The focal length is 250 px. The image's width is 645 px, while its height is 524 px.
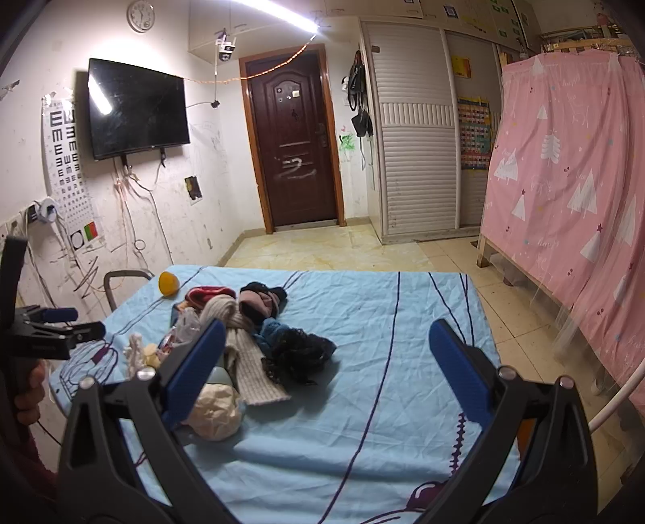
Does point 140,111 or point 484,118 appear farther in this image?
point 484,118

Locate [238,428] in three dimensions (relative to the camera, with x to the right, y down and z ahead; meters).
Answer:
(-0.073, 0.144, 0.159)

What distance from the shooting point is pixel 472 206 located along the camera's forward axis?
81.63 inches

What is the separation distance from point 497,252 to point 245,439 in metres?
1.896

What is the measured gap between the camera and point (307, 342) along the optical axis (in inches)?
8.51

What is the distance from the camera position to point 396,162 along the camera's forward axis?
6.193ft

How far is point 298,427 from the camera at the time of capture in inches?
6.59

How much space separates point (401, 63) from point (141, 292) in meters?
2.210

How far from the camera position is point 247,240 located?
8.927ft

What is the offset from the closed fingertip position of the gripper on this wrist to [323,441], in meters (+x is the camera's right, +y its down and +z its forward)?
(-0.003, 0.110, 0.025)

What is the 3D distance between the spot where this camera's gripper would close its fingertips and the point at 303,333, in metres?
0.108

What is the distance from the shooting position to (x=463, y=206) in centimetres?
208.0

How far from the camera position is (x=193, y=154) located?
1732 mm

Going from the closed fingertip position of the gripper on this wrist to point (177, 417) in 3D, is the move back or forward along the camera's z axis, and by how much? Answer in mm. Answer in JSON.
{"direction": "back", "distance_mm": 72}

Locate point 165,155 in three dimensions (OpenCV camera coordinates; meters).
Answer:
(-1.100, -0.673, 1.334)

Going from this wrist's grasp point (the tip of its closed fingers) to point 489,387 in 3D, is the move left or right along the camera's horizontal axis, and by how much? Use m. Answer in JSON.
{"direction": "right", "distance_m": 0.052}

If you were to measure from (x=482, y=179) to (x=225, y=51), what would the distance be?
2526 mm

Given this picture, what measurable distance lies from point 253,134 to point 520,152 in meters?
2.405

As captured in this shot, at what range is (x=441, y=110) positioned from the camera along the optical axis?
65.80 inches

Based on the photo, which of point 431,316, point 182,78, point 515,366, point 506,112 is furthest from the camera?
point 182,78

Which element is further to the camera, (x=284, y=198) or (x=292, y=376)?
(x=284, y=198)

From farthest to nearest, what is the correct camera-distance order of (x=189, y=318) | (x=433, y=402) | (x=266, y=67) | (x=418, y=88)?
(x=266, y=67)
(x=418, y=88)
(x=189, y=318)
(x=433, y=402)

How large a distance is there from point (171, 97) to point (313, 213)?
1933mm

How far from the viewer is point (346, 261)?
2019mm

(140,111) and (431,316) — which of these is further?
(140,111)

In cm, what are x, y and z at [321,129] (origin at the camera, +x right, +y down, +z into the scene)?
(-5.8, -133.7, 242.5)

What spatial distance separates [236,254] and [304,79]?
200.6 cm
